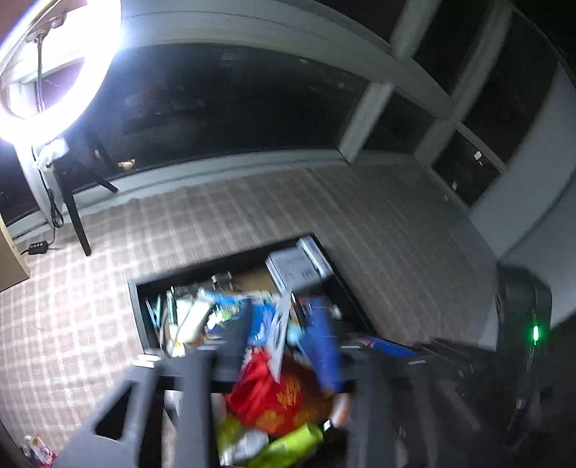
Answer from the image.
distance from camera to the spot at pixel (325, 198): 0.53 meters
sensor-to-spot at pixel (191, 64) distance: 0.30 meters
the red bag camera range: 0.18 meters
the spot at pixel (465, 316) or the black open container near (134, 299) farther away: the spot at pixel (465, 316)
